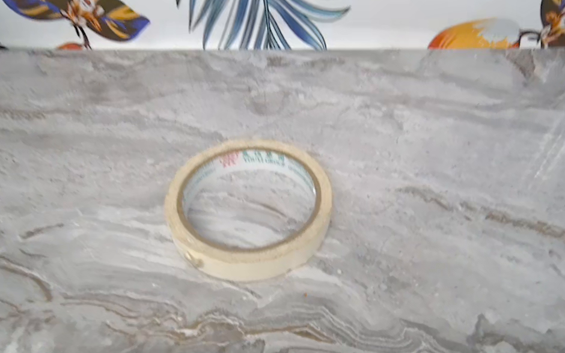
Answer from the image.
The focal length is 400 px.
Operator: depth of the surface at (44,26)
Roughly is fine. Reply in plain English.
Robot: Depth: 43 centimeters.
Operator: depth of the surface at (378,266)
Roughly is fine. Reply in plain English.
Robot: Depth: 22 centimeters.
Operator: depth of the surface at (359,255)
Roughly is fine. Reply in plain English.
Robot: Depth: 22 centimeters.
